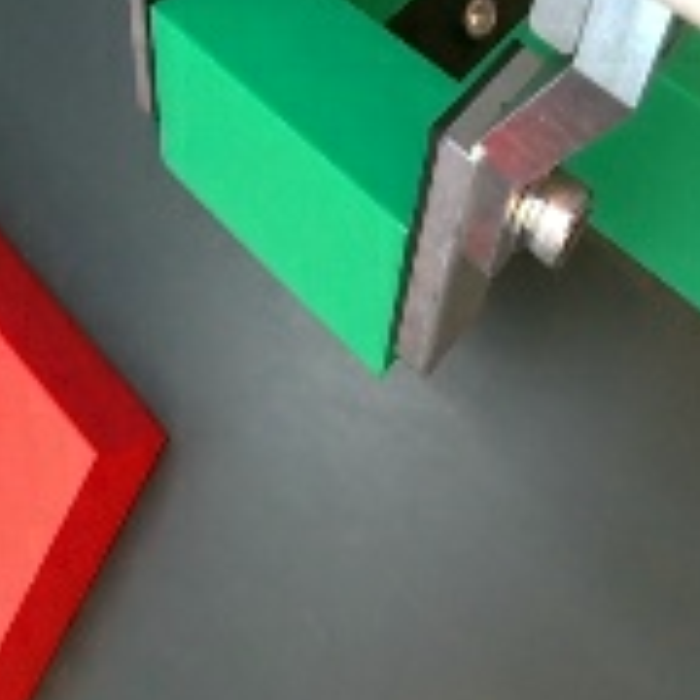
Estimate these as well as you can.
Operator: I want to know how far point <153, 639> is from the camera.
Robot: Approximately 28.4 centimeters
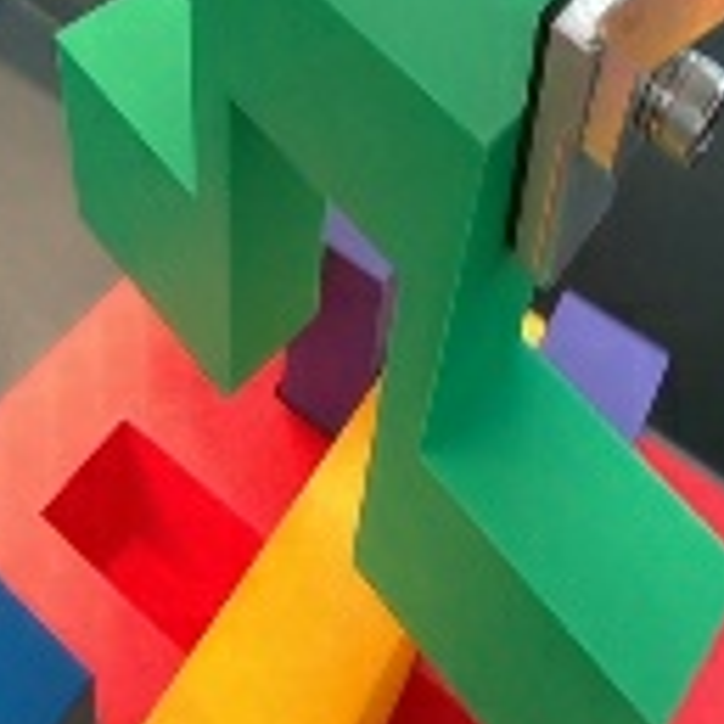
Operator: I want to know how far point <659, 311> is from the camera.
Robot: Approximately 35.0 centimeters
